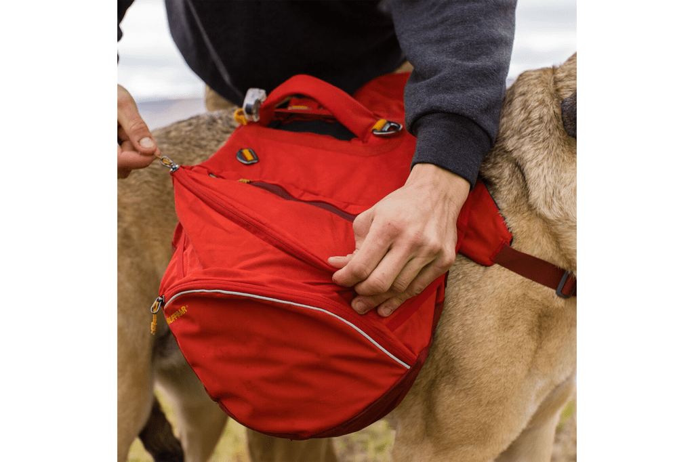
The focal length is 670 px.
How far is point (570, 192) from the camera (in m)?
0.678
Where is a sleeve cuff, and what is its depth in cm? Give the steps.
Position in the image: (451, 143)
Opposite edges: (412, 126), (482, 158)
Size in pixels = sqrt((482 - 412)^2 + (158 - 126)^2) = 77 px
Real size: about 7.3 cm
Depth = focal length * real size / size in pixels = 670 * 7.3 / 77 = 63.5 cm
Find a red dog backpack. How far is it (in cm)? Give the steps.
Position in the image: (285, 271)
Opposite edges: (280, 435), (321, 82)
Size in pixels = sqrt((321 - 280)^2 + (435 - 82)^2) = 355 px
Real size: about 32.9 cm
Depth = focal length * real size / size in pixels = 670 * 32.9 / 355 = 62.1 cm
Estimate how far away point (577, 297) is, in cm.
68.4
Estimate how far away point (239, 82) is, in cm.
92.5
